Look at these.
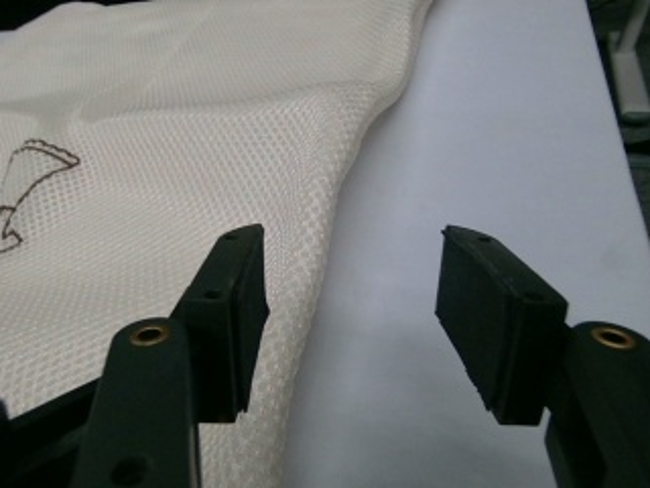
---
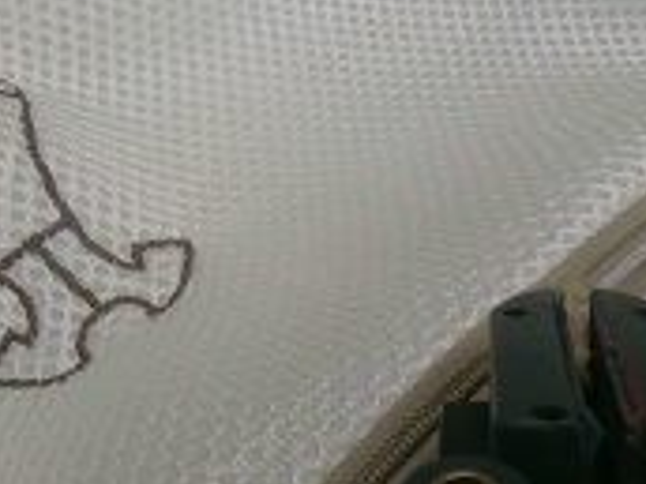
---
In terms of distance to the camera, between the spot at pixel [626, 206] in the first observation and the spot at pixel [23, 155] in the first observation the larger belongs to the spot at pixel [23, 155] in the first observation.
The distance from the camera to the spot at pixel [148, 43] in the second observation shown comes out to 208mm.
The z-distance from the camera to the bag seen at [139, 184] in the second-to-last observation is 232mm.
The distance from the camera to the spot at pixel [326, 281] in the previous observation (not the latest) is 178mm.
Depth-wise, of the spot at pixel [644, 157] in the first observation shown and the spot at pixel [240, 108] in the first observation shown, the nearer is the spot at pixel [240, 108] in the first observation shown.
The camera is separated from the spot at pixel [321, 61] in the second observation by 205mm.
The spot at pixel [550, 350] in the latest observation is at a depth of 90mm.
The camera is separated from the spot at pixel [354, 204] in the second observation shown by 183mm.
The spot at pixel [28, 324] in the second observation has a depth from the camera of 169mm.
